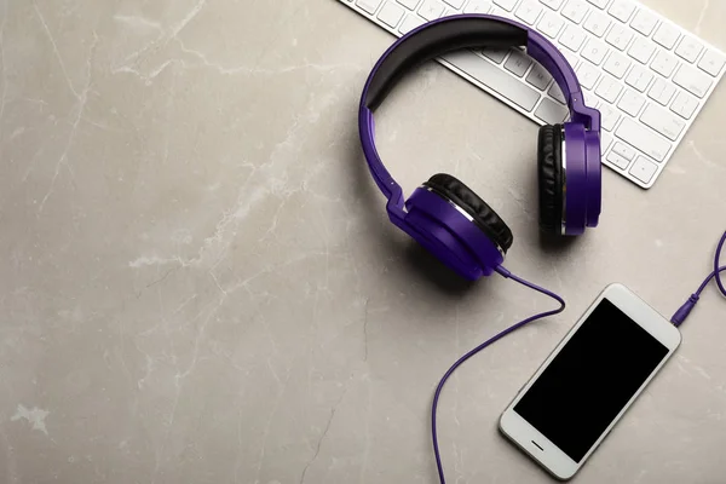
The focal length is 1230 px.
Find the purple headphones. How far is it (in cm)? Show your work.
Location: (455, 201)
Edges: (433, 22), (511, 245)
Span in the image = √((511 − 433)² + (245 − 22)²) = 236 px
Actual span ≈ 16.7 cm
Distance from the camera = focal length × actual span / span in the image = 1230 × 16.7 / 236 = 87.0 cm
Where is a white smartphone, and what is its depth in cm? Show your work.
Location: (589, 381)
Edges: (529, 454), (650, 306)
Span in the image = √((650 − 529)² + (454 − 306)²) = 191 px
Actual span ≈ 14.3 cm
Distance from the camera = focal length × actual span / span in the image = 1230 × 14.3 / 191 = 92.1 cm
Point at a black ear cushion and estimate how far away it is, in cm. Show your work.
Location: (551, 178)
Edges: (549, 126), (551, 232)
Span in the image = √((551 − 549)² + (232 − 126)²) = 106 px
Actual span ≈ 7.6 cm
Distance from the camera = focal length × actual span / span in the image = 1230 × 7.6 / 106 = 88.2 cm
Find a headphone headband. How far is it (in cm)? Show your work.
Location: (441, 46)
Edges: (358, 116), (552, 44)
Span in the image = √((552 − 358)² + (116 − 44)²) = 207 px
Actual span ≈ 15.2 cm
Distance from the camera = focal length × actual span / span in the image = 1230 × 15.2 / 207 = 90.3 cm
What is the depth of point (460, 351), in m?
0.93
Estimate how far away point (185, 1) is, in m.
0.95
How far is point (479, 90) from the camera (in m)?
0.94
